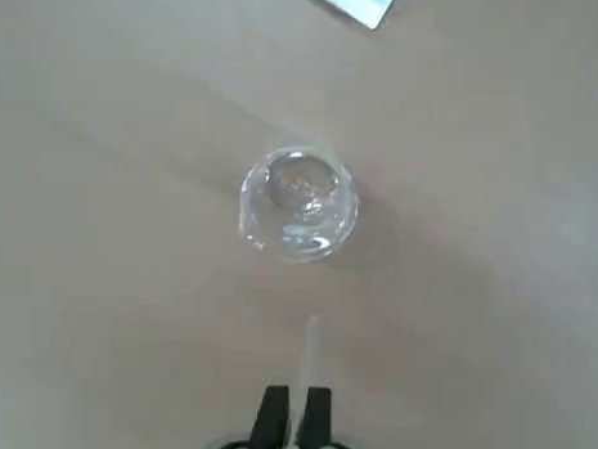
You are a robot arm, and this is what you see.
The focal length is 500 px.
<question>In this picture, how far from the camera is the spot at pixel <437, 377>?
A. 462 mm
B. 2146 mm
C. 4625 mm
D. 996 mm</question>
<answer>A</answer>
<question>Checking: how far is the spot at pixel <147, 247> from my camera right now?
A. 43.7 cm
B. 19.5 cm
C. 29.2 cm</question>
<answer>A</answer>
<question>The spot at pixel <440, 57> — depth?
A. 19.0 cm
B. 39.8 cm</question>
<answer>B</answer>
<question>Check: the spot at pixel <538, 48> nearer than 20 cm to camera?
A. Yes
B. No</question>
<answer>B</answer>
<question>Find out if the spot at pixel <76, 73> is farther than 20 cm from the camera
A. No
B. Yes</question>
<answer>B</answer>
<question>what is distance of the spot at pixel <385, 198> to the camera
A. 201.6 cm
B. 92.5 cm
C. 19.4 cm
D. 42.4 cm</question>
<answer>D</answer>
